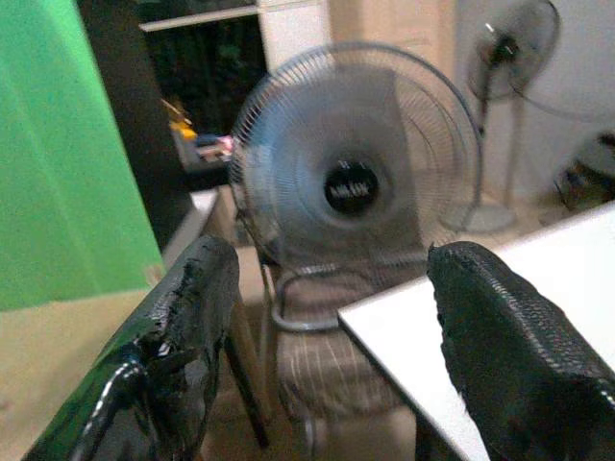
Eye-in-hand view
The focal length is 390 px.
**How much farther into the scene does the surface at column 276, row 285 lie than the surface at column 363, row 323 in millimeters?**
494

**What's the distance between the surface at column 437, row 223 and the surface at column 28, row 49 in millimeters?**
591

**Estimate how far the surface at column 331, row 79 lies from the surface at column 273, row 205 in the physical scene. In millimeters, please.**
229

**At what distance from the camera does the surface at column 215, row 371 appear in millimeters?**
77

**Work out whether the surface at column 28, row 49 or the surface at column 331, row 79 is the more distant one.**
surface at column 331, row 79

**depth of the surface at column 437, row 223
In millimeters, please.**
665

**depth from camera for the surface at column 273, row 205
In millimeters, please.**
685

